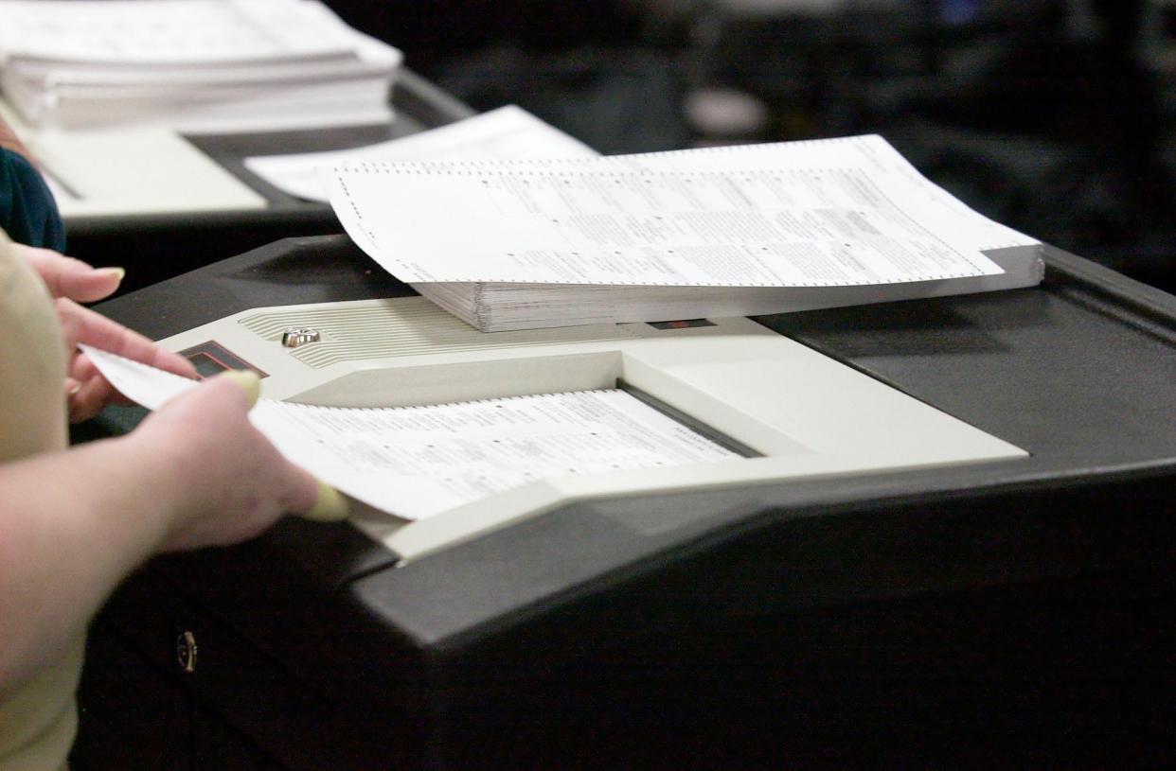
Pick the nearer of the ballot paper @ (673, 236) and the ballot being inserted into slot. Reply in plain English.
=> The ballot being inserted into slot is in front.
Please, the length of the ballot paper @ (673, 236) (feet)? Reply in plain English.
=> About 1.4 ft.
